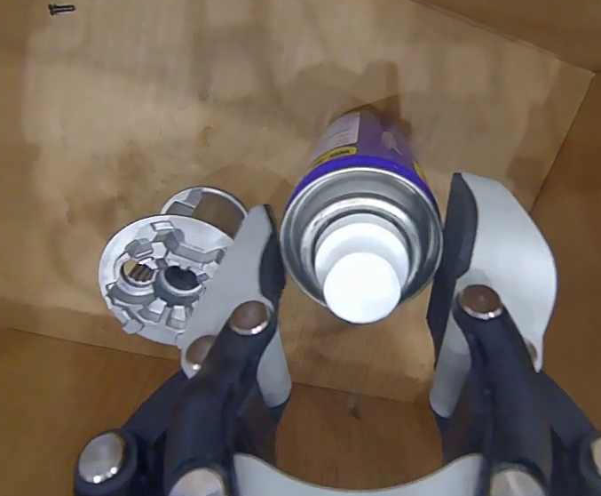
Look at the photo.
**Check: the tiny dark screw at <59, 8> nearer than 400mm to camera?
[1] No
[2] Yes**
[2]

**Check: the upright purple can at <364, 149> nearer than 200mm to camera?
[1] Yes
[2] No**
[1]

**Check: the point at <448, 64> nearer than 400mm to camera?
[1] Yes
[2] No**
[1]

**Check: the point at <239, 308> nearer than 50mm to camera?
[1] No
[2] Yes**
[1]

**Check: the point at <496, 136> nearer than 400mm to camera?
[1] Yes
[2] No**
[1]

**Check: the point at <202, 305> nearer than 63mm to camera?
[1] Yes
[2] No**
[2]

